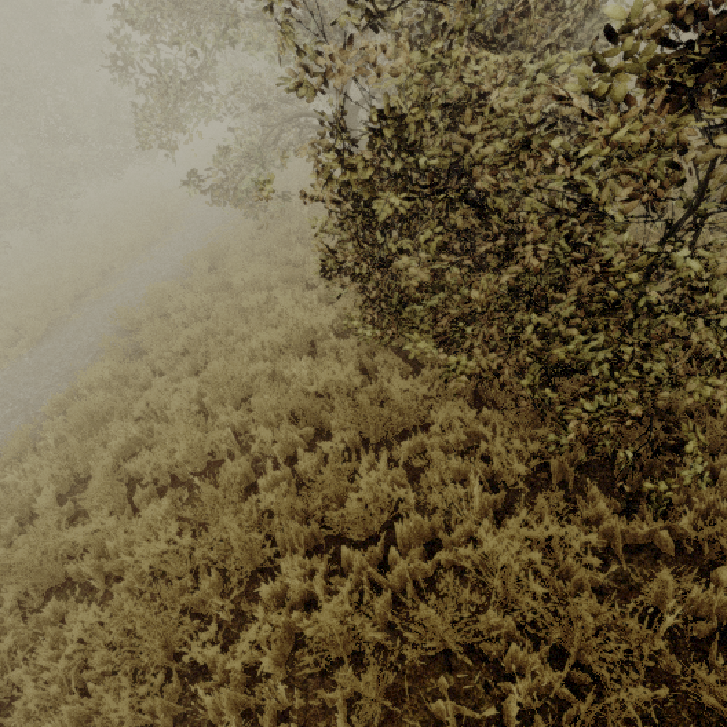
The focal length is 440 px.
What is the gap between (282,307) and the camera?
764cm

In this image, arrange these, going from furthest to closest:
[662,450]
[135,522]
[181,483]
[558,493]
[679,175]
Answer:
[181,483], [135,522], [558,493], [662,450], [679,175]

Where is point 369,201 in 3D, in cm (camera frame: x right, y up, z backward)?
(4, 119, -315)

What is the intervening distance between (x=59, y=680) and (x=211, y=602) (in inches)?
52.8

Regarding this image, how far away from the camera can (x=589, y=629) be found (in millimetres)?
2944

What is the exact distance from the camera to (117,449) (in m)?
6.12

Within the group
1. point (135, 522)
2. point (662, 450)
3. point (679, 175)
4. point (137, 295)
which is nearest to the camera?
point (679, 175)

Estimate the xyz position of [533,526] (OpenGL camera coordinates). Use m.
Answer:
(1.43, -1.37, -3.89)

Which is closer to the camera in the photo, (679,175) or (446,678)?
(679,175)

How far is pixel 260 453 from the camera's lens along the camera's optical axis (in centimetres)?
568

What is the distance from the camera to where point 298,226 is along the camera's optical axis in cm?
1099

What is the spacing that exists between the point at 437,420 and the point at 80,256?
14.5 meters

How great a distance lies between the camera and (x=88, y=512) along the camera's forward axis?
5360 mm

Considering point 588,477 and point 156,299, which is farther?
point 156,299

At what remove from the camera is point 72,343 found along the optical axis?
33.0 feet

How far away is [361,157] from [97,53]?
2538 centimetres

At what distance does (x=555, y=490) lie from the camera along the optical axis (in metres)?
4.31

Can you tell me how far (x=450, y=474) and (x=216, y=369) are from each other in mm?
3484

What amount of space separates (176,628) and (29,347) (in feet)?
31.9

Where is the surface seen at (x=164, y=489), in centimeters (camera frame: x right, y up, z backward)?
(-253, -158, -562)

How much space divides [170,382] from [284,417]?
8.61 ft

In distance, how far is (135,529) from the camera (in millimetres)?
4737

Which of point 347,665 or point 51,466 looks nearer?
point 347,665
